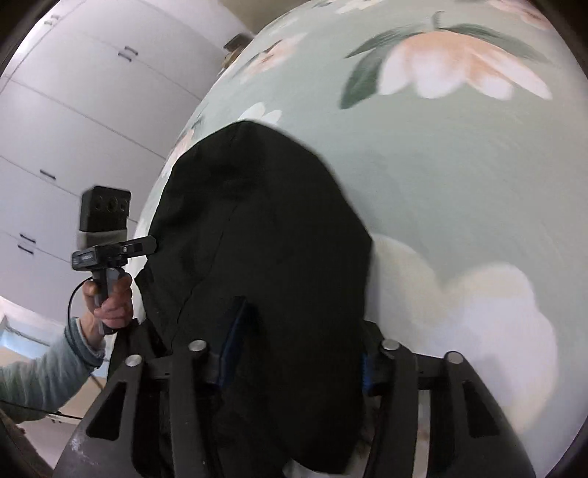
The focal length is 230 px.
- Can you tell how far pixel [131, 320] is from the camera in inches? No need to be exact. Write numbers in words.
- Ten inches.
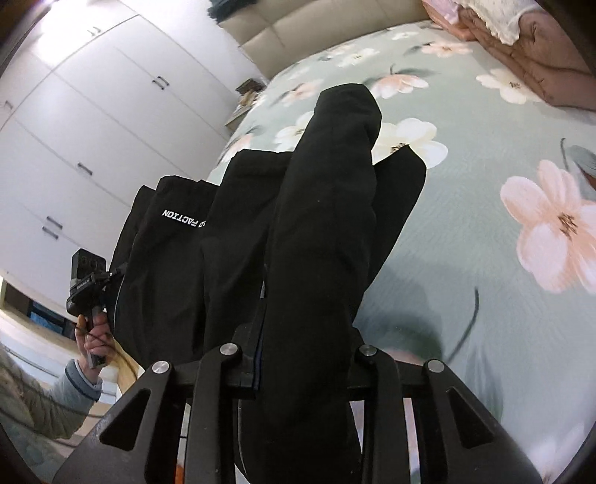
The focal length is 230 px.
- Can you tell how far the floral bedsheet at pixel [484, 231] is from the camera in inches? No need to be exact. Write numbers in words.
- Eight inches.
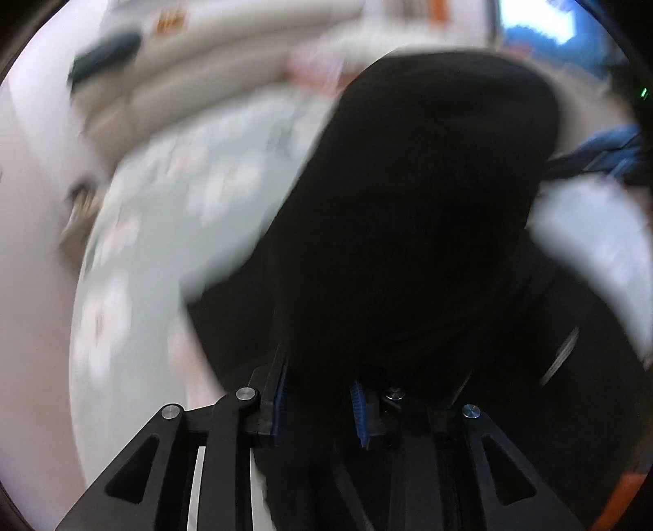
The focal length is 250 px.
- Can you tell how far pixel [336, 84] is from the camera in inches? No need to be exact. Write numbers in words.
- Thirty-five inches.
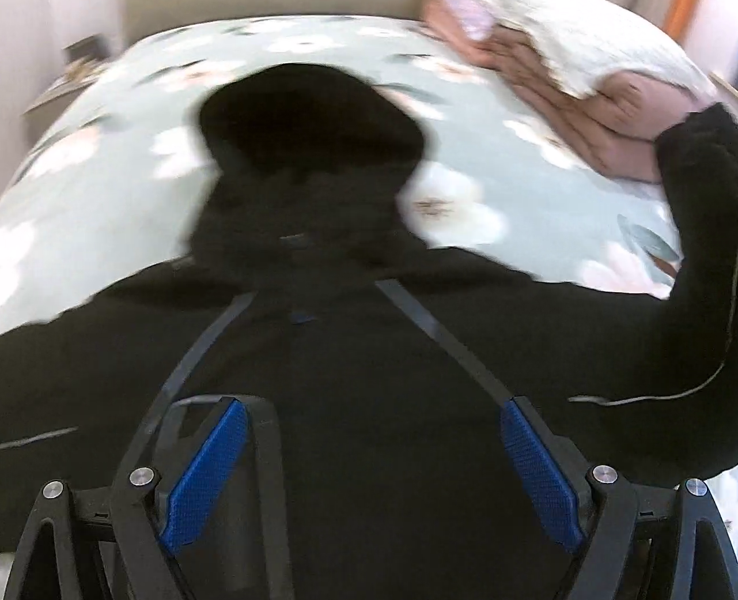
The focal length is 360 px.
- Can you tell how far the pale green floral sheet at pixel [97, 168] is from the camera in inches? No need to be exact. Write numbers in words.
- Sixteen inches.
